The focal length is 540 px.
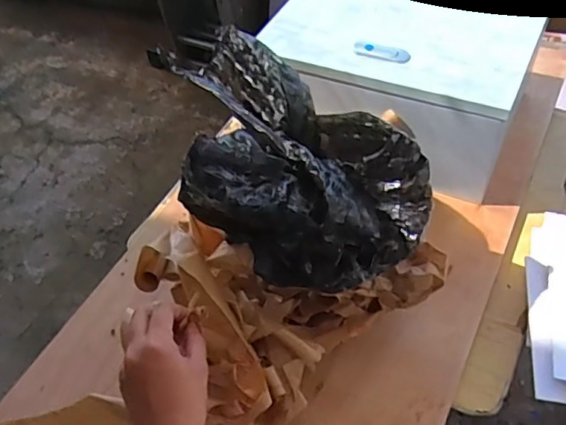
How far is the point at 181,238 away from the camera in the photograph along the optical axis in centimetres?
57.1

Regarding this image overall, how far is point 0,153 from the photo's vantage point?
7.453 ft

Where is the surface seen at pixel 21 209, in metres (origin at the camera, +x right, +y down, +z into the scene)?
(-1.002, -0.010, 2.059)

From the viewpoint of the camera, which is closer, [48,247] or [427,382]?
[427,382]

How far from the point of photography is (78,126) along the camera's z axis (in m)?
2.333

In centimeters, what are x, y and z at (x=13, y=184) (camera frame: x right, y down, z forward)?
(-108.0, -11.2, 214.6)

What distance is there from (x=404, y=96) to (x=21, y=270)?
161.8 cm

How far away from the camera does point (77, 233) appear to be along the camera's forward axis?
6.529 feet

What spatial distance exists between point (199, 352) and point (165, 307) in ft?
0.171

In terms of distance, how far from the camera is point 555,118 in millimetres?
984

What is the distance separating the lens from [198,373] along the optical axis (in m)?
0.455

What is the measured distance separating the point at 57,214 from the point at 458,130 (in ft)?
5.540

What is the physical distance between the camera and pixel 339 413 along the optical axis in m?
0.665

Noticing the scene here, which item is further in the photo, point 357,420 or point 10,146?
point 10,146

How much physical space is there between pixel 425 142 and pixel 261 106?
29.0 centimetres

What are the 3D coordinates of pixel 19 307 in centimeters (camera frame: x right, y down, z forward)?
(-88.9, 32.1, 181.1)

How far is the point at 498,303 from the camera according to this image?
76.1 cm

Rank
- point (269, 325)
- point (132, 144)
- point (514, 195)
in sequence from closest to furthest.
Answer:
point (269, 325) < point (514, 195) < point (132, 144)

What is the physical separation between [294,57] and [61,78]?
2120 millimetres

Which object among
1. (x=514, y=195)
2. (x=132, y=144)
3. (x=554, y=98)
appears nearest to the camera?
(x=514, y=195)

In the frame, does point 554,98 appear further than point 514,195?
Yes

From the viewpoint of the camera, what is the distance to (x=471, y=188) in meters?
0.850
